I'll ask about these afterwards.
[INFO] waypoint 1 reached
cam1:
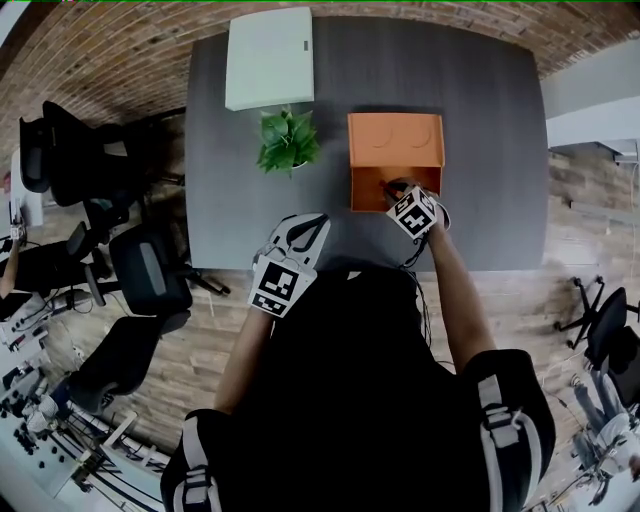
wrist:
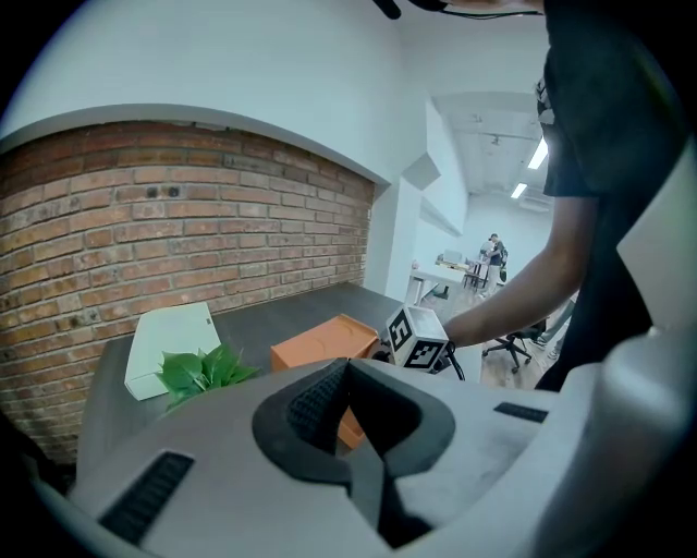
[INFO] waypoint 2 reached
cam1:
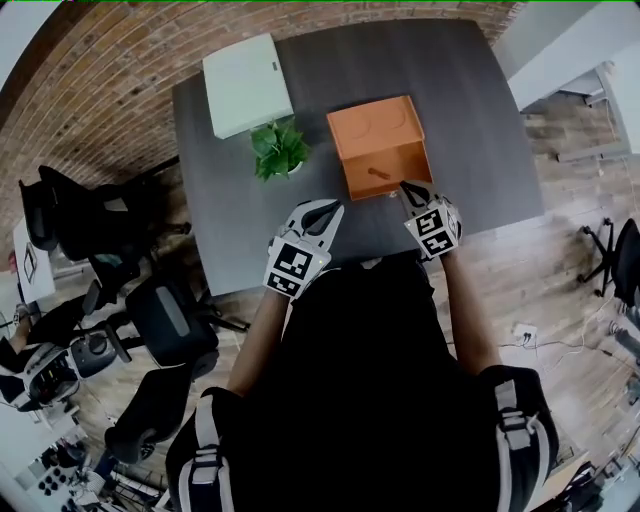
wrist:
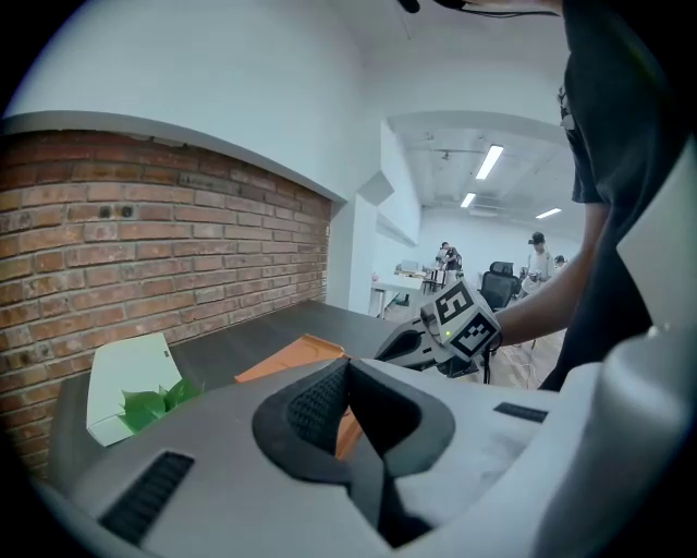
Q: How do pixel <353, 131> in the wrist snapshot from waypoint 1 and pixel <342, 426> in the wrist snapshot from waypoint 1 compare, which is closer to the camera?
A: pixel <342, 426> in the wrist snapshot from waypoint 1
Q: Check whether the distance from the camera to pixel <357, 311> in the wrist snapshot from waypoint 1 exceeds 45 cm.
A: yes
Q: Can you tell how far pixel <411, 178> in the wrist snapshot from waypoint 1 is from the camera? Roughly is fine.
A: around 102 cm
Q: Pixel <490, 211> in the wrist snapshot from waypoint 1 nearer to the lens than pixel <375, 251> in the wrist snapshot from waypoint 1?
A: no
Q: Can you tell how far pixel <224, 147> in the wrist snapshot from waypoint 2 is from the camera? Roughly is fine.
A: around 39 cm
